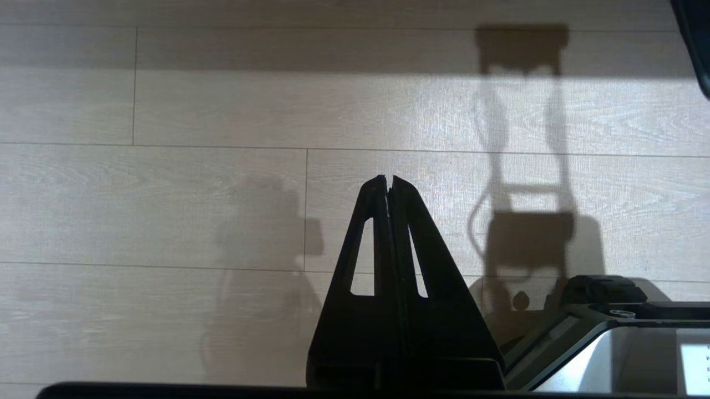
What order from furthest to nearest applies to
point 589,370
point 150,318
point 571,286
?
point 150,318, point 571,286, point 589,370

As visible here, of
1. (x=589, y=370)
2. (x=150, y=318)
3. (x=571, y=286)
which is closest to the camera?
(x=589, y=370)

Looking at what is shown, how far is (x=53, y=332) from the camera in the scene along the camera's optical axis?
0.58 meters

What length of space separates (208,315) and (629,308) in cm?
56.7

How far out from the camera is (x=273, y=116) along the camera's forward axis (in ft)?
1.91

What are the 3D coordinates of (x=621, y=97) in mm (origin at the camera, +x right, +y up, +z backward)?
(416, 165, -566)

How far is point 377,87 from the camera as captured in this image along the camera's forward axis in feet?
1.89

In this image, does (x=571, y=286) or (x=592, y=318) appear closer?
(x=592, y=318)

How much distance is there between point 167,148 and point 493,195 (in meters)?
0.53

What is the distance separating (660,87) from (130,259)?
0.89 meters

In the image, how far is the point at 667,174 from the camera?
56.3 centimetres

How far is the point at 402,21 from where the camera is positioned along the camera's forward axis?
22.64 inches

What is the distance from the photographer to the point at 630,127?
0.56 meters

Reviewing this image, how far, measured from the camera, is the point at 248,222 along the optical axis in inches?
22.82

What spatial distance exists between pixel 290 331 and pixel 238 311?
9.0 centimetres

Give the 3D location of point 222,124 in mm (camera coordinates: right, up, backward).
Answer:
(-219, 125, -583)

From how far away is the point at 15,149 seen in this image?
59.1 cm

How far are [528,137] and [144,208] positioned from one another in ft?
2.07

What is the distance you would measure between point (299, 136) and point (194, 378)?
0.43 m

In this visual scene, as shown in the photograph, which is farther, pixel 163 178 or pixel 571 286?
pixel 163 178

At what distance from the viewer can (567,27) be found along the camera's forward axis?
56.7 cm

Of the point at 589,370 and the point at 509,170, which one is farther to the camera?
the point at 509,170

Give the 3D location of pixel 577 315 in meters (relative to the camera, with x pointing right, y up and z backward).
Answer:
(0.225, -0.117, -0.367)
